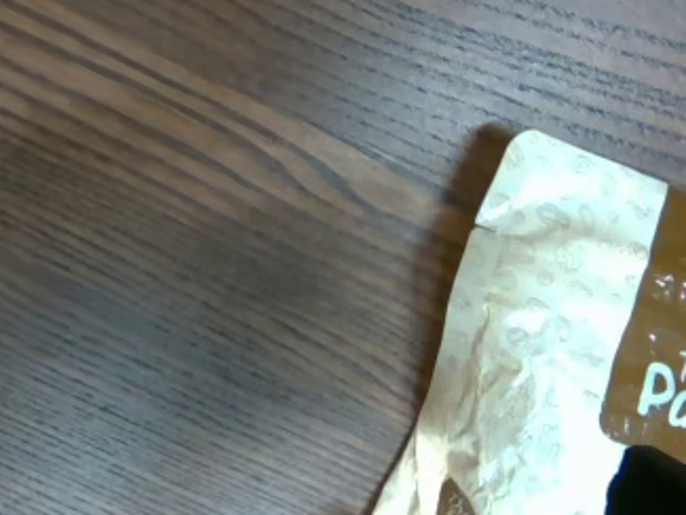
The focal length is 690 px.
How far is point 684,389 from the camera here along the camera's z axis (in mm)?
184

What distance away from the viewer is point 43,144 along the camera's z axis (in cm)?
19.0

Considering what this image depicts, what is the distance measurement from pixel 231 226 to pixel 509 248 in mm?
78

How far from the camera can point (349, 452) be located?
219 mm

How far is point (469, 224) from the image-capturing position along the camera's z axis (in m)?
0.205

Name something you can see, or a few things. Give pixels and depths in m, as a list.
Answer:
- pouch (611, 404): 0.180 m

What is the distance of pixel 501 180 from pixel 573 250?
0.025 meters

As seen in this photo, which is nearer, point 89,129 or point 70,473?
point 89,129

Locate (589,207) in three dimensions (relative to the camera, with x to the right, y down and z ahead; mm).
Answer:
(62, -13, 181)

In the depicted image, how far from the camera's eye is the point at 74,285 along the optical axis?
200 mm

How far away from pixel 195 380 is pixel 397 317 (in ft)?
0.214

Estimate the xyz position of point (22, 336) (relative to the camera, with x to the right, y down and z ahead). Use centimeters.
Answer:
(-9.9, 2.5, 20.3)

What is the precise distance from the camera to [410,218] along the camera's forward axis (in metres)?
0.203

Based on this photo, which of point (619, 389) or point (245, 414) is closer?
point (619, 389)

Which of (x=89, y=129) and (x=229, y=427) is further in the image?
(x=229, y=427)

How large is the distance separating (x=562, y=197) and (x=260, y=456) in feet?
0.392

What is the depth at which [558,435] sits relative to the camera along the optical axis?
0.179 metres

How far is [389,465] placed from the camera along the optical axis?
0.726 ft
